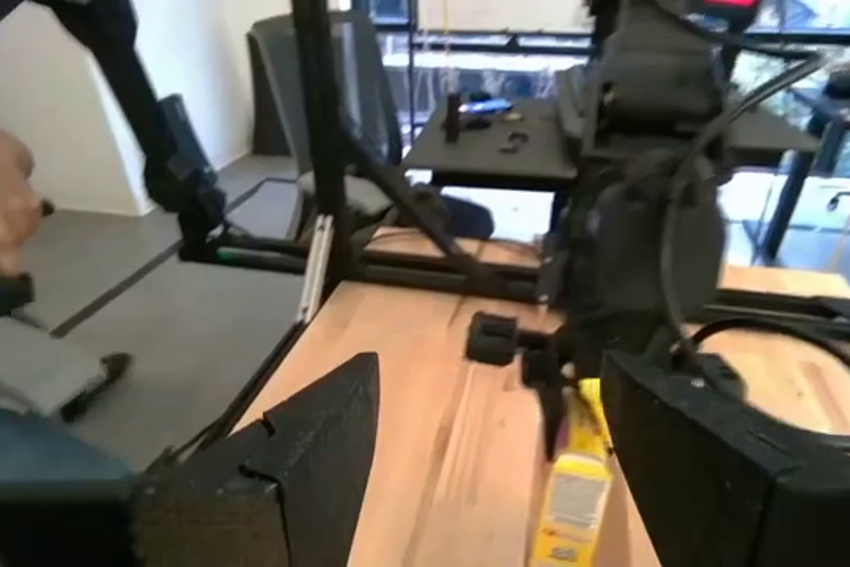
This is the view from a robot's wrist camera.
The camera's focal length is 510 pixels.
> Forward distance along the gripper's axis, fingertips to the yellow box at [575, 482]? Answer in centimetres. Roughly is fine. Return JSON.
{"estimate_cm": 17}
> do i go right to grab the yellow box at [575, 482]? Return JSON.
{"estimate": true}
